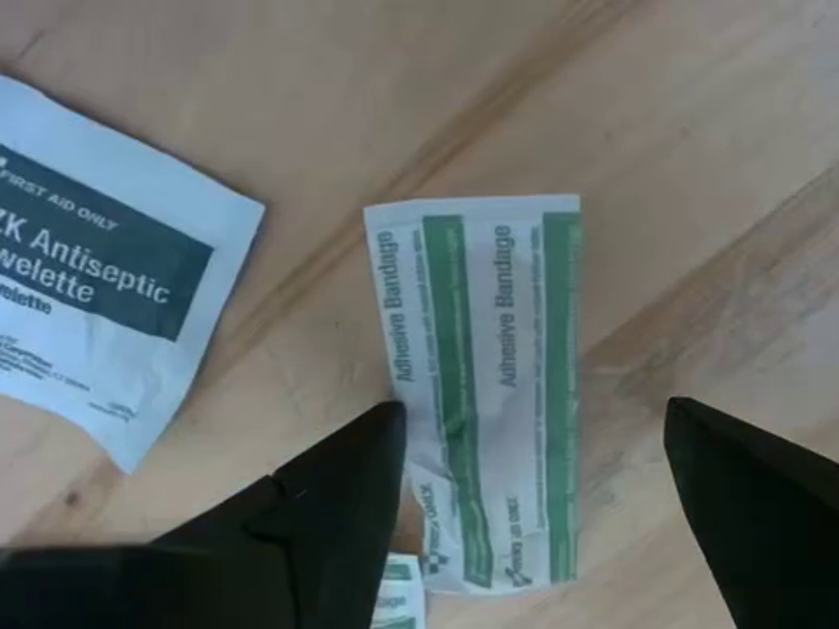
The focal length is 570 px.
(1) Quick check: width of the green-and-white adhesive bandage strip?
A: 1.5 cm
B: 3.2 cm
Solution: B
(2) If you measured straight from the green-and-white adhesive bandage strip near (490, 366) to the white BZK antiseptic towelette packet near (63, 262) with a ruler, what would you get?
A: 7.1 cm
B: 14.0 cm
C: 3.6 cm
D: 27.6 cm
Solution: A
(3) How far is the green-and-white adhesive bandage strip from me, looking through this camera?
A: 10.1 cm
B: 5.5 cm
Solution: A
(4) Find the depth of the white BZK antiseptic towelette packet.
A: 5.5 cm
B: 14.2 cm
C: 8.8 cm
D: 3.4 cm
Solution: C
